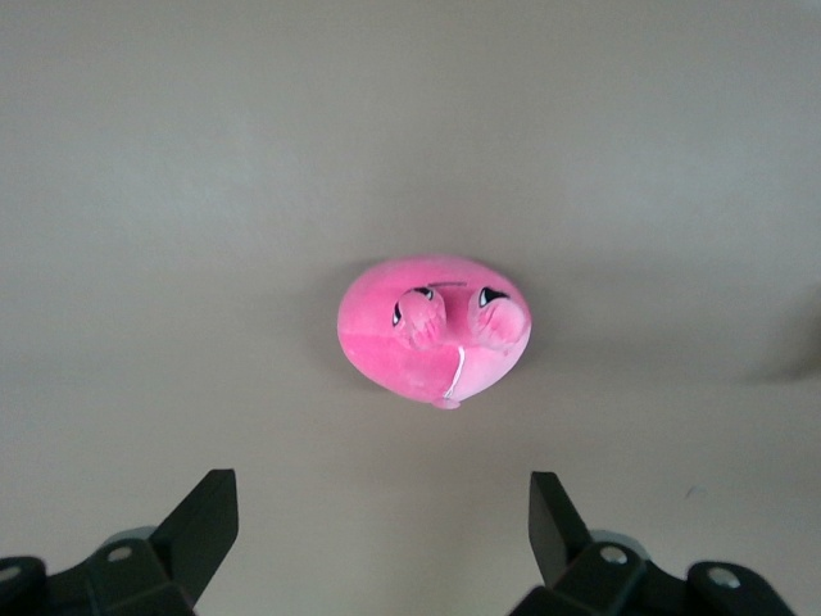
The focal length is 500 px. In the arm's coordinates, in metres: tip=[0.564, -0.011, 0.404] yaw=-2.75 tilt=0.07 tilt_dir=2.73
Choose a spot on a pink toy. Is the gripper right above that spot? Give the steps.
Pink toy: pixel (434, 326)
Going straight down, the gripper lands at: (387, 341)
Gap right in the image: about 0.037 m
Gap up in the image: about 0.019 m
Image right, in the arm's axes = (cos(yaw), sin(yaw)) = (cos(-2.75), sin(-2.75)) = (-0.924, -0.382)
Image up, in the arm's axes = (-sin(yaw), cos(yaw)) = (0.382, -0.924)
Move = gap right * image right + gap up * image up = 0.037 * (-0.924, -0.382) + 0.019 * (0.382, -0.924) = (-0.027, -0.032) m
Target = tip + move = (0.564, -0.011) + (-0.027, -0.032) = (0.537, -0.043) m
Length of the move = sqrt((-0.027)^2 + (-0.032)^2) = 0.042 m
Lined up (within 0.02 m)? 0.042 >= 0.02, so no
